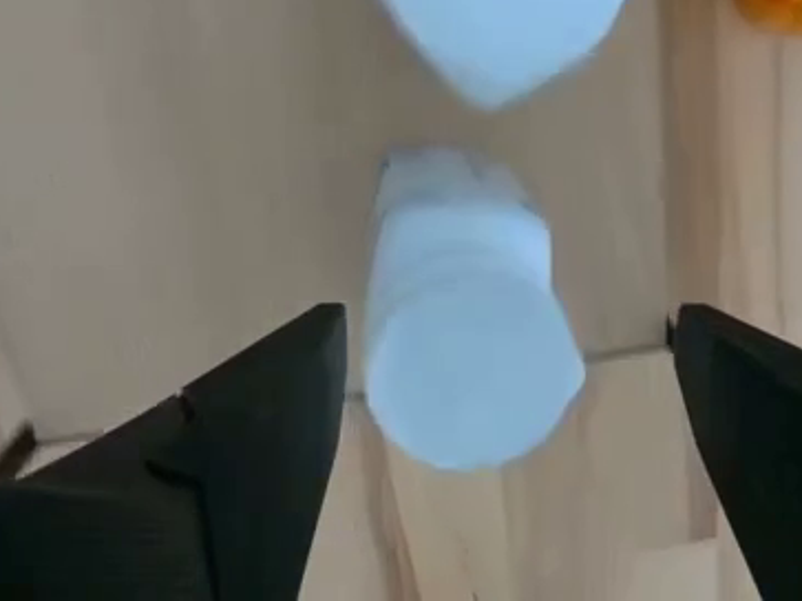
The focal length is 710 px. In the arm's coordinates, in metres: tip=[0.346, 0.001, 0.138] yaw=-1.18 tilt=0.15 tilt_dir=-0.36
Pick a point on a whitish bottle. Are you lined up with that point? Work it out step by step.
Whitish bottle: at (469, 325)
Spot straight below the gripper: (514, 306)
Gap right in the picture ≈ -0.007 m
Gap up in the picture ≈ -0.004 m
Picture right, in the arm's axes = (cos(yaw), sin(yaw)) = (cos(-1.18), sin(-1.18)) = (0.381, -0.925)
Picture up, in the arm's axes = (-sin(yaw), cos(yaw)) = (0.925, 0.381)
Move = gap right · picture right + gap up · picture up = -0.007 · (0.381, -0.925) + (-0.004) · (0.925, 0.381) = (-0.006, 0.005) m
New position = tip + move = (0.346, 0.001) + (-0.006, 0.005) = (0.340, 0.006) m
Distance to move = √((-0.006)² + 0.005²) = 0.008 m
Lined up (within 0.02 m)? 0.008 < 0.02, so yes
